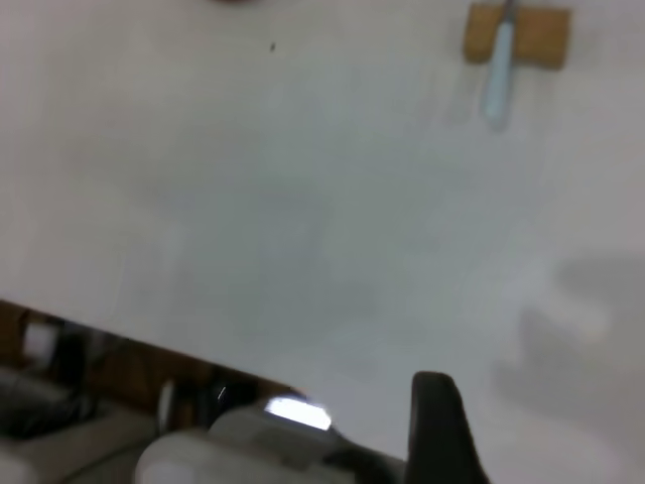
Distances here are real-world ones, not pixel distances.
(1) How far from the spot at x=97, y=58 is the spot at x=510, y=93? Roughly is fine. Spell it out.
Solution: thirty-four centimetres
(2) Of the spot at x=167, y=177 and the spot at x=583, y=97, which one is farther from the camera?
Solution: the spot at x=167, y=177
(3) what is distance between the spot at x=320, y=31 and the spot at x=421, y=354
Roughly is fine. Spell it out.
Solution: twenty-five centimetres
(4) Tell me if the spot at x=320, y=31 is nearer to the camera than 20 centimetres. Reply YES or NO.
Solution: NO
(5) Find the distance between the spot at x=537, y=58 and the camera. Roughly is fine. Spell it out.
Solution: thirty-eight centimetres
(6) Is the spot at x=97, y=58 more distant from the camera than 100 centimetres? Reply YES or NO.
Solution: NO
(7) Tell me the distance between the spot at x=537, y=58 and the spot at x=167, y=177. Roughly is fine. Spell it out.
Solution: twenty-eight centimetres
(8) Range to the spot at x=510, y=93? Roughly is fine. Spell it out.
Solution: forty-one centimetres
